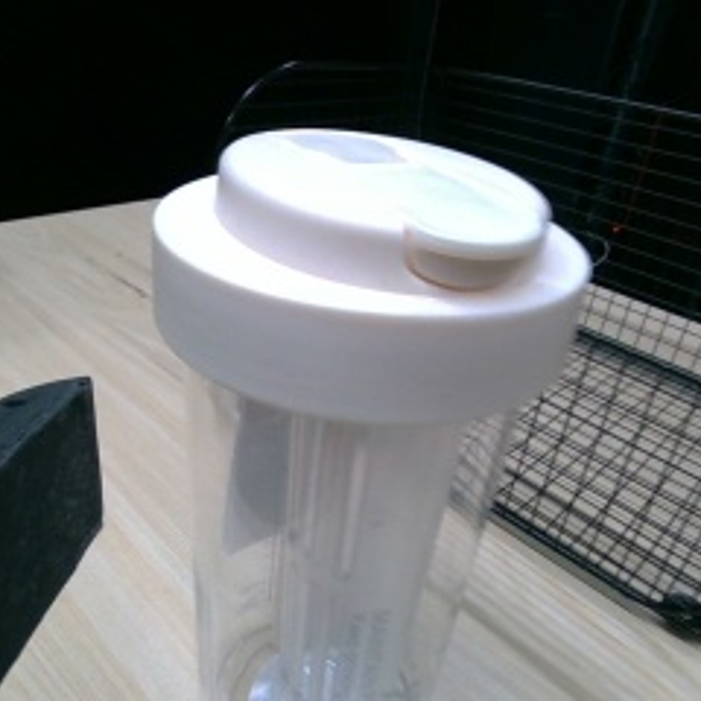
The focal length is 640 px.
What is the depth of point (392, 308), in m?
0.093
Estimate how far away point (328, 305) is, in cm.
9.2
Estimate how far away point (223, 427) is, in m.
0.119
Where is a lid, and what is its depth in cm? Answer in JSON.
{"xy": [369, 270], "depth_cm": 9.6}
